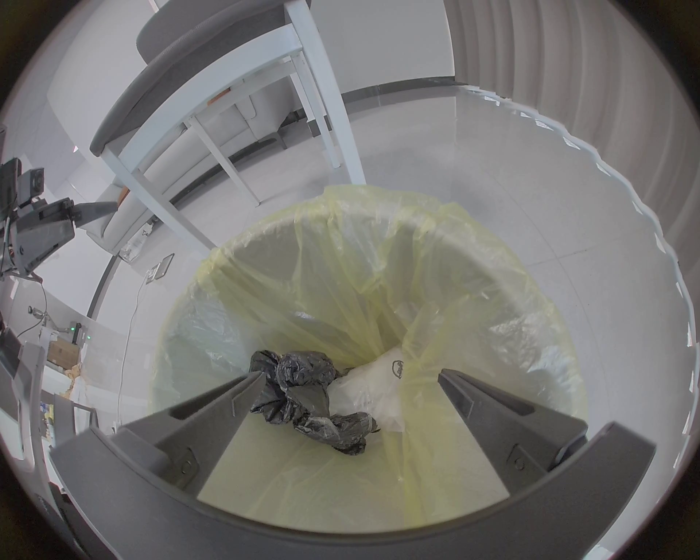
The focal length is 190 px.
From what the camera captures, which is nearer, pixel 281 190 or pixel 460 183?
pixel 460 183

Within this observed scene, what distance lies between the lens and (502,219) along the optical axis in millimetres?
406

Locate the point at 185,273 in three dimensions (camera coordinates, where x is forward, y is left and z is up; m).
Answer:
(0.675, 0.735, 0.035)

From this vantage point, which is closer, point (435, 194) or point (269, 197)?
point (435, 194)

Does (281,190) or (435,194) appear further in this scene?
(281,190)

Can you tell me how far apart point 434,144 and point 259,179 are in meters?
0.974

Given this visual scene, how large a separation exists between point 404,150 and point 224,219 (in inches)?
37.06

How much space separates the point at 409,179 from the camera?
59.2cm

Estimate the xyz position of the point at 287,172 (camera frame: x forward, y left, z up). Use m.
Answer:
(0.913, 0.342, 0.593)

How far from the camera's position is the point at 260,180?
0.971m

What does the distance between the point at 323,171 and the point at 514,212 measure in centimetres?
76.3

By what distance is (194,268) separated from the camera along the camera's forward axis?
670mm

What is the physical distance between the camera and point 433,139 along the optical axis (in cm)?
76.4

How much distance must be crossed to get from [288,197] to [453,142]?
0.823 metres

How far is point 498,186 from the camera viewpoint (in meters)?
0.476

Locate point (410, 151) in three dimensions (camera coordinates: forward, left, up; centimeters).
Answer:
(71.8, -26.9, 57.5)

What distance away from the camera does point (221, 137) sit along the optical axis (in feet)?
2.421

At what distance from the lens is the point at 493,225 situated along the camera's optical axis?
40.5cm

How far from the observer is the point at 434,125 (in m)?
0.855

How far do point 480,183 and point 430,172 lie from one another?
17.7 cm

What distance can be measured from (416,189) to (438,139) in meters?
0.517
